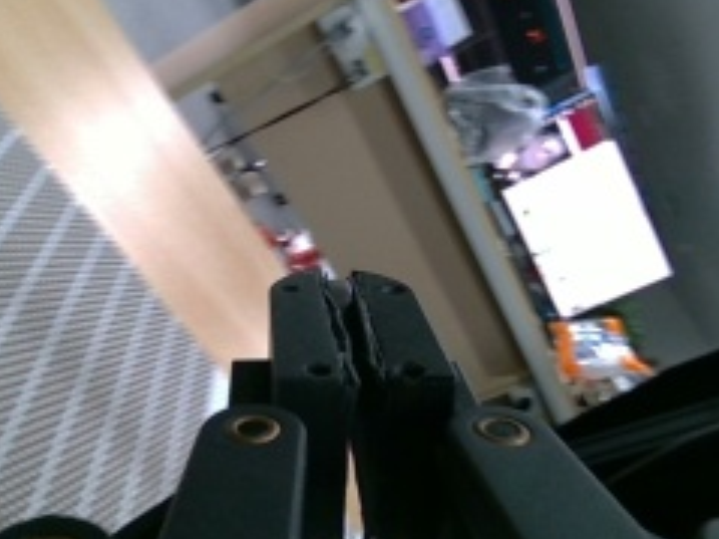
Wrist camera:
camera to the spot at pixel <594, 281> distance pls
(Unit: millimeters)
approx. 2164 mm
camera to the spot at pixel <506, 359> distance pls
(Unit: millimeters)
approx. 1925 mm
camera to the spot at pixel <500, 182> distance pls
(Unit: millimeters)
approx. 2024 mm
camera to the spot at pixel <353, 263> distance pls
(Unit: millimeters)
approx. 1753 mm
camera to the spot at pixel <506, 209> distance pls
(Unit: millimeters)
approx. 2061 mm
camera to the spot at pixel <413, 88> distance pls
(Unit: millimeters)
approx. 1468 mm
